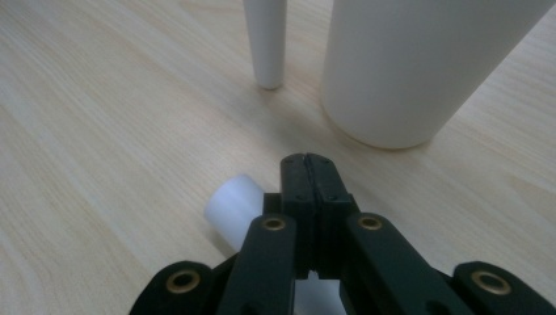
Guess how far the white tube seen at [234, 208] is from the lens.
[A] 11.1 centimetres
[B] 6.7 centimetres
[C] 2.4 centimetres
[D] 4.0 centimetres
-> A
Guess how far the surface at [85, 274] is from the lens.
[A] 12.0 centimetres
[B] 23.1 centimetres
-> A
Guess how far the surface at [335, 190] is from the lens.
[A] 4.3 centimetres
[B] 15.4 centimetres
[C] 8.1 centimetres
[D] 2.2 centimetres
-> C
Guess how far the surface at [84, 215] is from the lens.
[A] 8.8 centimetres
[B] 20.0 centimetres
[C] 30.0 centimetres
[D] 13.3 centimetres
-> D
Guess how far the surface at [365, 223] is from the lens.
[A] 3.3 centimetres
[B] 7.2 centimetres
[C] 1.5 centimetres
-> B
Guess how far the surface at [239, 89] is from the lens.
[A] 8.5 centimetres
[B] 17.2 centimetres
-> B
